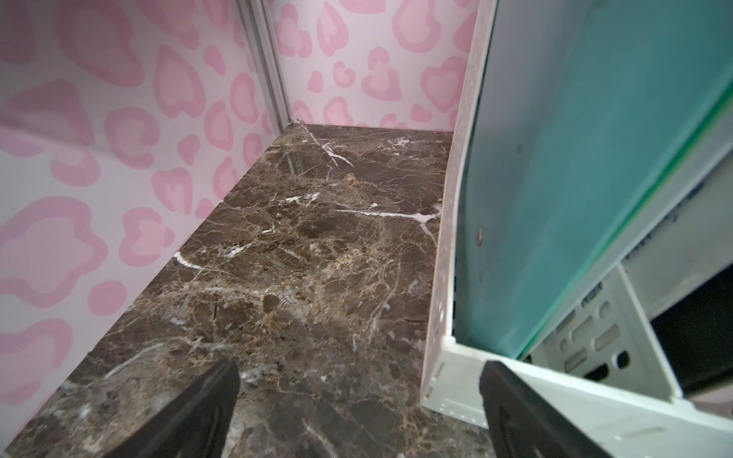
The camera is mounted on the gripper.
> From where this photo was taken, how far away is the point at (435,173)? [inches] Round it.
Somewhere near 14 in.
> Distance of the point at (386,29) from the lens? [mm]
The point at (386,29) sits about 383 mm away.
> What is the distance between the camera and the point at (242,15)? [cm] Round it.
39 cm or so.
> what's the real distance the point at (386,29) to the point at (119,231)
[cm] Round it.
I get 42 cm.
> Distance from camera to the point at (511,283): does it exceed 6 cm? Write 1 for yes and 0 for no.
1
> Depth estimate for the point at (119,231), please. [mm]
It's roughly 274 mm from the lens.
